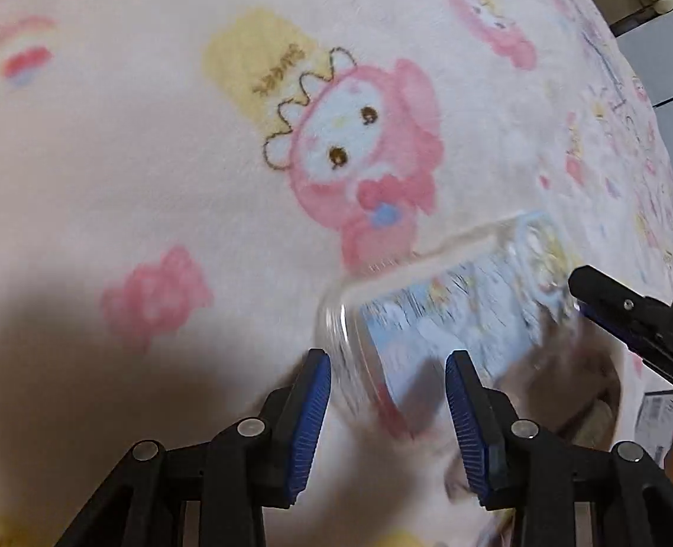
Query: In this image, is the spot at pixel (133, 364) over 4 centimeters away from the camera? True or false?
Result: True.
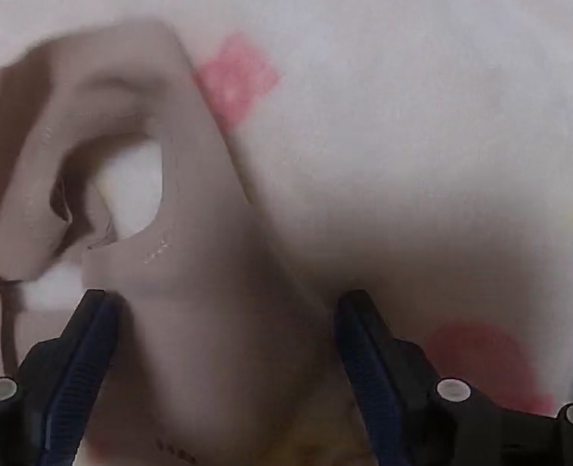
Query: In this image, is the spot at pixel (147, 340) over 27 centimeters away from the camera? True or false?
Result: False.
